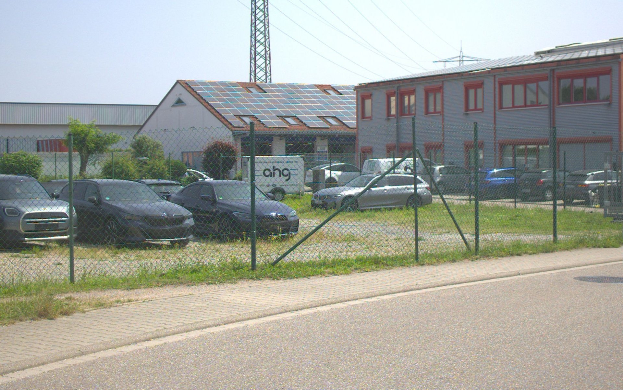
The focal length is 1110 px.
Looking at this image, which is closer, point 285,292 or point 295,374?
point 295,374

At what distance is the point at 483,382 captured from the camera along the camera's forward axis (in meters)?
8.04

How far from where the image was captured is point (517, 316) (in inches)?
449

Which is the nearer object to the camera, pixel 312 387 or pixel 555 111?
pixel 312 387

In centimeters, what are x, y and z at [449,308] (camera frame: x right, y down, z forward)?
(151, 125, 1196)

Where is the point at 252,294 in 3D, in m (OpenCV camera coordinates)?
(-0.64, 1.16, 12.54)

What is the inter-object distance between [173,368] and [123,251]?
1580cm

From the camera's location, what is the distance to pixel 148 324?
10.1 metres

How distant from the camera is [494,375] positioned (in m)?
8.27

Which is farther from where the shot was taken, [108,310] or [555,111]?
[555,111]

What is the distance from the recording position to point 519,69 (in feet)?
192

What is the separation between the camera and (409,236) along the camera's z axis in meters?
28.9

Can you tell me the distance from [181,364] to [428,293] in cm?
523

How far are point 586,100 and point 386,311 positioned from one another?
45.4 meters

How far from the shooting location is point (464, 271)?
15.3 metres

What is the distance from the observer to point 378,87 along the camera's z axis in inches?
2764

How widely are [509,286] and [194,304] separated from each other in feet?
14.6

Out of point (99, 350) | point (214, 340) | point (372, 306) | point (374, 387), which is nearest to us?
point (374, 387)

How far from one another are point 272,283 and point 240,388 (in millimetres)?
5891

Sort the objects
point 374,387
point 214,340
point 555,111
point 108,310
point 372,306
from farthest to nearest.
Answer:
point 555,111, point 372,306, point 108,310, point 214,340, point 374,387

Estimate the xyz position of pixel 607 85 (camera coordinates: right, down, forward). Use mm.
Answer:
(14260, -5022, 53163)

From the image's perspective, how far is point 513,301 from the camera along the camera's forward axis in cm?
1254

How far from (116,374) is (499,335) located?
3824 millimetres
